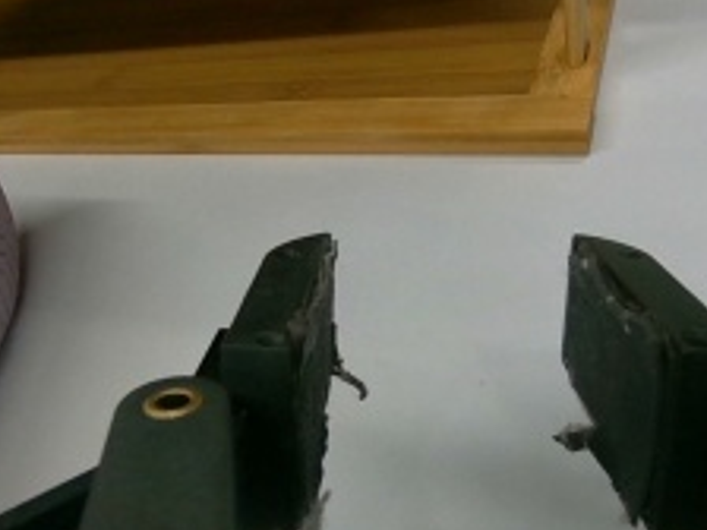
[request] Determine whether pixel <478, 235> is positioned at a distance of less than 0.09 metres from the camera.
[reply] no
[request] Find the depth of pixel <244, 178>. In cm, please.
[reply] 24.0
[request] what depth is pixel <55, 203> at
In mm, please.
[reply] 262
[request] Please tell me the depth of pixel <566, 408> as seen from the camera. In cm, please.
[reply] 14.5
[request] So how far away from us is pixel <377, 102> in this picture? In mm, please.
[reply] 235
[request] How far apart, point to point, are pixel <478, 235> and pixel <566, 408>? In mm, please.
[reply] 60
